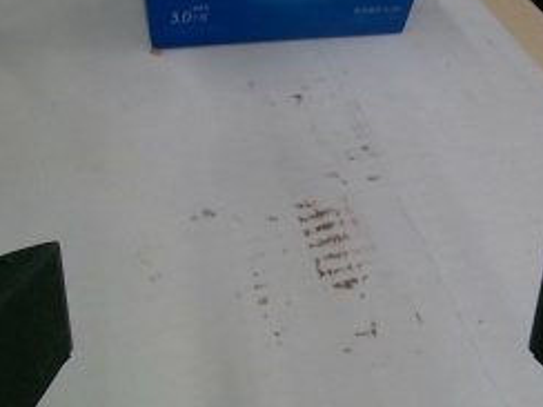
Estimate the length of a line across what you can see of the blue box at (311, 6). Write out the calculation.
Actual span ≈ 24.3 cm
Edge pixels: (145, 6), (410, 6)
Span in the image = 410 - 145 = 265 px
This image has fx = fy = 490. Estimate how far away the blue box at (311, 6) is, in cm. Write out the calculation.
Distance from the camera = focal length * actual span / span in the image = 490 * 24.3 / 265 = 44.9 cm
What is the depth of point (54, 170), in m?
0.342
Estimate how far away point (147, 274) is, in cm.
29.8
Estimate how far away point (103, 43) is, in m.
0.433
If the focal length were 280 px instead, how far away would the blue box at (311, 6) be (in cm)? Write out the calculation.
Distance from the camera = focal length * actual span / span in the image = 280 * 24.3 / 265 = 25.7 cm
